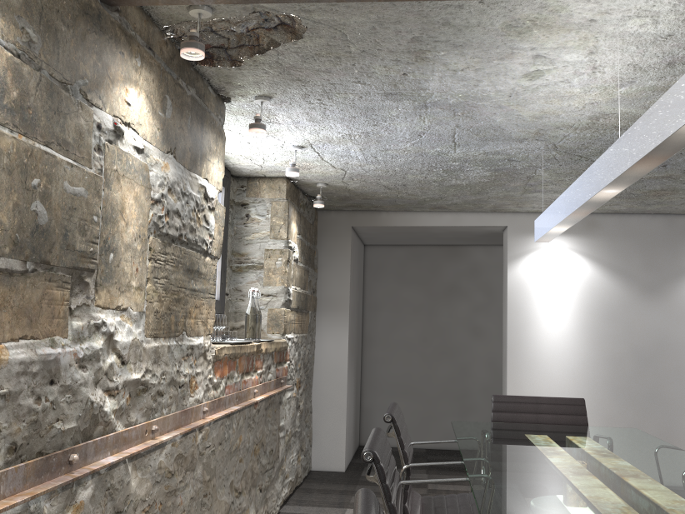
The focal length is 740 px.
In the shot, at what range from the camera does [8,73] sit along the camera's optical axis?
1.58 m

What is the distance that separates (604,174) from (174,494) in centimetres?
185

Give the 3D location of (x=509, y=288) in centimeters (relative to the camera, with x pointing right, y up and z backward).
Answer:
(136, -26, -602)

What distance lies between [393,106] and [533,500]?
1.86 meters

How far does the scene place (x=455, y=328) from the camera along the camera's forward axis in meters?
7.38

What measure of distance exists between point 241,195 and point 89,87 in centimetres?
297

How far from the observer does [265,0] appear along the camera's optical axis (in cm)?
205

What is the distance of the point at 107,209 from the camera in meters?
2.09

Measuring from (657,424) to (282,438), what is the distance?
307cm

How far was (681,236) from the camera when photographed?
5.92m

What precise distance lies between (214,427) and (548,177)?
2.68m

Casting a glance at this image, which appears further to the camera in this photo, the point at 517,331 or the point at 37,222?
the point at 517,331

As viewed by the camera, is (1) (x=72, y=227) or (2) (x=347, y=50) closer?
(1) (x=72, y=227)

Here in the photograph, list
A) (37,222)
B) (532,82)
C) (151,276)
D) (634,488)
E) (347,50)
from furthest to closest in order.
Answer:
(532,82) > (347,50) > (151,276) > (634,488) > (37,222)

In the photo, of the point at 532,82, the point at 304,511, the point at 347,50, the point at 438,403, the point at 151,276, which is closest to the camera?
the point at 151,276

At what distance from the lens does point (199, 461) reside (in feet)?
10.0

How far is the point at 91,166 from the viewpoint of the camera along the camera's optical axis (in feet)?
6.51

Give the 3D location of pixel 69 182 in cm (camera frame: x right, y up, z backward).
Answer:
(-68, 19, -185)

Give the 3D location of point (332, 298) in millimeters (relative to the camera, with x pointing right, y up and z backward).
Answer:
(-79, -347, -6170)

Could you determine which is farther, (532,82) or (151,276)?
(532,82)

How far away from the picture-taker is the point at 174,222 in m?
2.61

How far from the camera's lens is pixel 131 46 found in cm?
223

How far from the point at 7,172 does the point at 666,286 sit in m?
5.45
